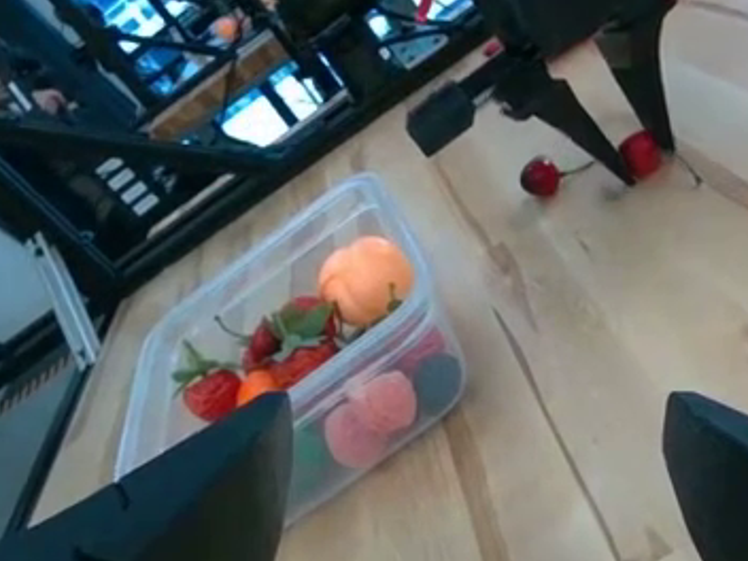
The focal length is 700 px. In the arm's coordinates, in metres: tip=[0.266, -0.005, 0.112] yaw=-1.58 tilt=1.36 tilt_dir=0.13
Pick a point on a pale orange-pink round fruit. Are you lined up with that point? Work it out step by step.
Pale orange-pink round fruit: pixel (366, 277)
Going straight down, the gripper lands: below the picture
Gap right in the picture ~ -0.106 m
Gap up in the picture ~ 0.233 m
Picture right, in the arm's axes = (cos(yaw), sin(yaw)) = (cos(-1.58), sin(-1.58)) = (-0.009, -1.000)
Picture up, in the arm's axes = (-sin(yaw), cos(yaw)) = (1.000, -0.009)
Move = gap right * picture right + gap up * picture up = -0.106 * (-0.009, -1.000) + 0.233 * (1.000, -0.009) = (0.234, 0.104) m
New position = tip + move = (0.266, -0.005) + (0.234, 0.104) = (0.500, 0.099) m
Distance to move = sqrt(0.234**2 + 0.104**2) = 0.256 m
Lined up (within 0.02 m)? 0.256 >= 0.02, so no
